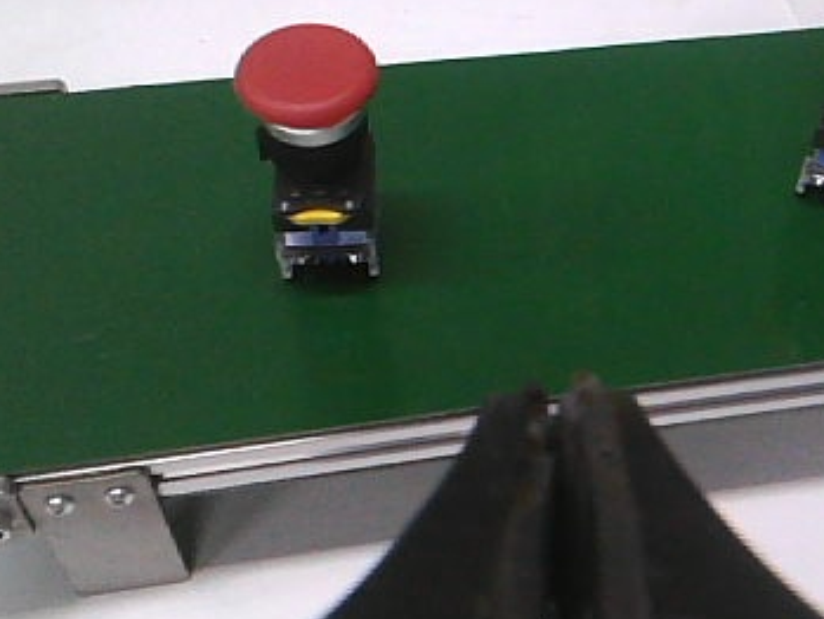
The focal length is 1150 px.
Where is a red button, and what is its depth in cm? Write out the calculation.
Position in the image: (305, 76)
Edges: (237, 76), (376, 76)
Apparent size = 376 - 237 = 139 px
Real size ≈ 3.6 cm
Distance from the camera = focal length · real size / apparent size = 1150 · 3.6 / 139 = 29.8 cm
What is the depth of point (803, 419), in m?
0.41
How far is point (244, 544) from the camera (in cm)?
36.9
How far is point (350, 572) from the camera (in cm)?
36.4
